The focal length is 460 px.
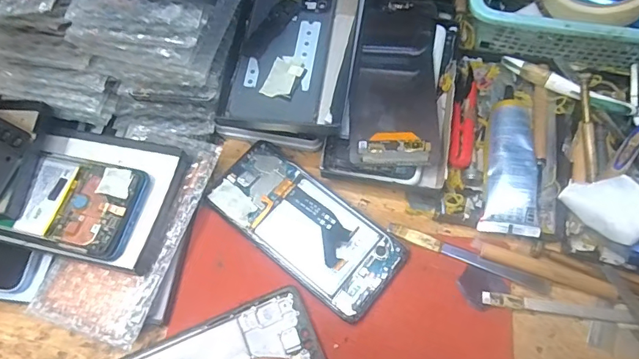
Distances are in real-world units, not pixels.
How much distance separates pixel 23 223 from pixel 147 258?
4.06 inches

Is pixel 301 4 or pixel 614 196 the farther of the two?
pixel 301 4

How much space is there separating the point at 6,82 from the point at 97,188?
12.4cm

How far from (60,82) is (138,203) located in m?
0.117

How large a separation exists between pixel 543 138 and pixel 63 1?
38.3cm

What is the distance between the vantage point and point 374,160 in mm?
370

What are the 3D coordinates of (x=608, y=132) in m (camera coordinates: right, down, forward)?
(0.244, -0.040, 0.392)

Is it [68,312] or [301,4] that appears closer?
[68,312]

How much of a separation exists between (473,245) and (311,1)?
0.802ft

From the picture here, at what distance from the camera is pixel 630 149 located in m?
0.368

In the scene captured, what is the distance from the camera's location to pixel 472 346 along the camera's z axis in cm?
33.8

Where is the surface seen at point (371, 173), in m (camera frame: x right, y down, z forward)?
(0.041, -0.005, 0.372)

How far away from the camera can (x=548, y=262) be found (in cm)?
36.1

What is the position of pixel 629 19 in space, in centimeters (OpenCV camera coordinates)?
(26.8, -13.8, 40.1)

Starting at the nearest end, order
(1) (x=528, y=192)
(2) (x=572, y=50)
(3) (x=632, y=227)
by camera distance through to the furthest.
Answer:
(3) (x=632, y=227) → (1) (x=528, y=192) → (2) (x=572, y=50)

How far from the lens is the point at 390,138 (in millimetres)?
376

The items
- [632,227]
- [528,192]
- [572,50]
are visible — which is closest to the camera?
[632,227]

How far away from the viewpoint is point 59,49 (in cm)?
35.5

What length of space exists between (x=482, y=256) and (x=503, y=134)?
10.2 cm

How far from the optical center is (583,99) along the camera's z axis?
388mm

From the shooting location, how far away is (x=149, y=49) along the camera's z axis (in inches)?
12.89

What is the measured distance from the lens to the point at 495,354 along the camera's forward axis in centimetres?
33.7
